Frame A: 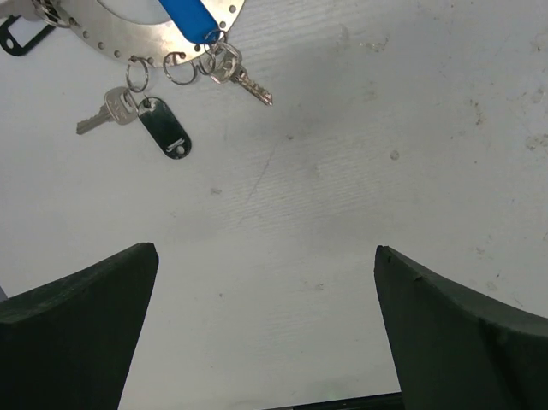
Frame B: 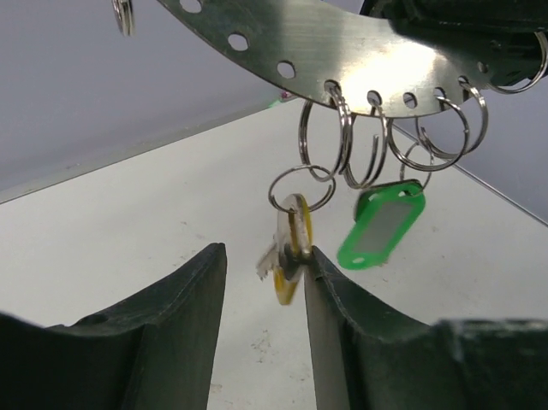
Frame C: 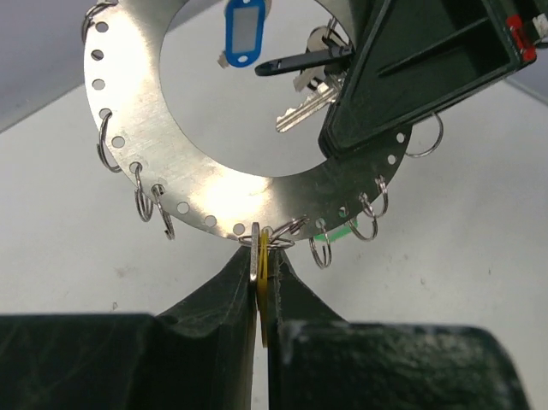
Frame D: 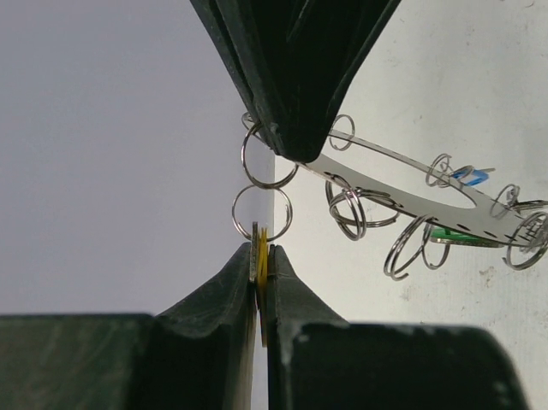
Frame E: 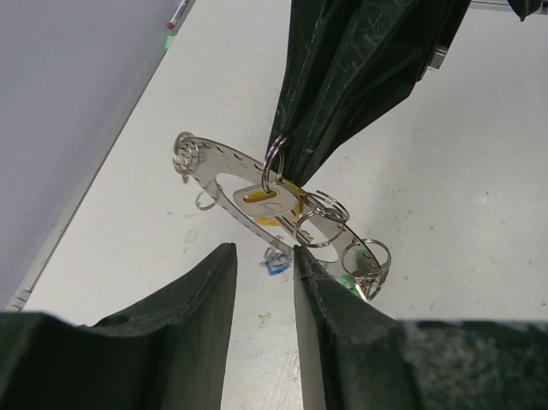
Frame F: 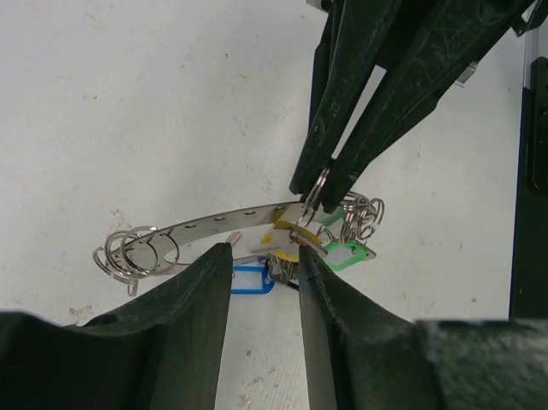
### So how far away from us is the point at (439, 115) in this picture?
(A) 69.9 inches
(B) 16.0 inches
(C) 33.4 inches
(B)

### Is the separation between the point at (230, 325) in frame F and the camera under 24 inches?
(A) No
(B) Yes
(B)

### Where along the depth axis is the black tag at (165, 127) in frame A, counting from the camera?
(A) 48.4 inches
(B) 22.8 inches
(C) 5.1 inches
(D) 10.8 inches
(D)

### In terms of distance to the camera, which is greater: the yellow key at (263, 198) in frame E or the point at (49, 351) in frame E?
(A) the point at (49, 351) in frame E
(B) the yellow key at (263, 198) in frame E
(B)

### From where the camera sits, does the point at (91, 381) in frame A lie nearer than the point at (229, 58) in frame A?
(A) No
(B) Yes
(B)

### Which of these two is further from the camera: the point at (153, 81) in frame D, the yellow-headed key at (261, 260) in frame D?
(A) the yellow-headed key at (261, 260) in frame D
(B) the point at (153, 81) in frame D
(B)

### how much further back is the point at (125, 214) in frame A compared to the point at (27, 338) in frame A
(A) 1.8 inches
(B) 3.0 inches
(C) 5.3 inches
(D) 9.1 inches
(D)

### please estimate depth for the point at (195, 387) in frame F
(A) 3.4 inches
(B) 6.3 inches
(A)

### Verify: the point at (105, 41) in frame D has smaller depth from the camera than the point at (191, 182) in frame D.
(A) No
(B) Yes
(B)

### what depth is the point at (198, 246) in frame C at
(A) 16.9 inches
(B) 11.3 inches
(A)

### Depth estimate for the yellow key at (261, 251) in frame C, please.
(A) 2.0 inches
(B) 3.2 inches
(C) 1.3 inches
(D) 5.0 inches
(D)

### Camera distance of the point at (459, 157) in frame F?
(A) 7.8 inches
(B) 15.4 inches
(B)

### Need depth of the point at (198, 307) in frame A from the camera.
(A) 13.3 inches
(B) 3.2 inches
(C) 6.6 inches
(A)

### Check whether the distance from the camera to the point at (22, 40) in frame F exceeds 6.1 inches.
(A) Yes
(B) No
(A)

